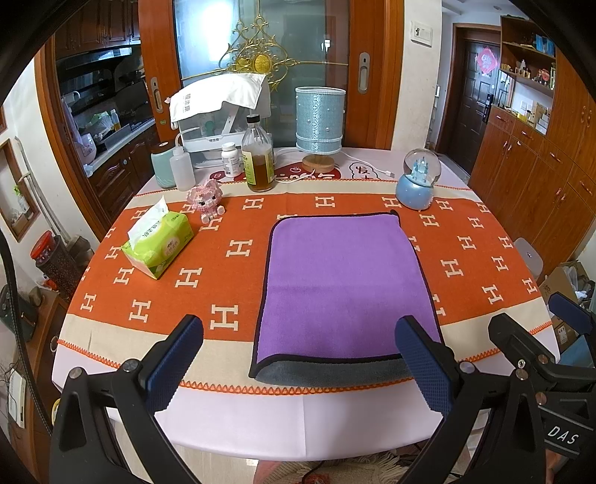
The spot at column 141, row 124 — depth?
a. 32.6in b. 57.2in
b
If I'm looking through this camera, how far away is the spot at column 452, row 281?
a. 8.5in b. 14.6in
b
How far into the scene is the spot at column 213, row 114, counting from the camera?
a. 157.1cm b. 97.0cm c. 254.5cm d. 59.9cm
d
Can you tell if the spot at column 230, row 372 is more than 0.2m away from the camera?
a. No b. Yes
b
